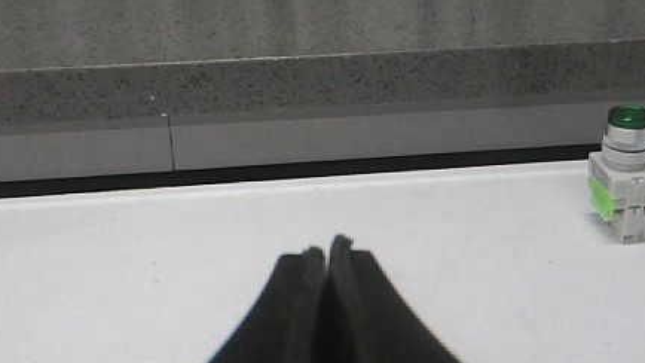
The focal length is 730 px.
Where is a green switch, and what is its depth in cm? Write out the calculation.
Location: (624, 174)
Edges: (624, 104), (624, 241)
Apparent size = 241 - 104 = 137 px
True size ~ 8.4 cm
Distance = focal length * true size / apparent size = 730 * 8.4 / 137 = 44.8 cm
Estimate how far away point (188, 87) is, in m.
0.498
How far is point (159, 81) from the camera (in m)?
0.494
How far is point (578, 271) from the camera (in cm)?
42.7
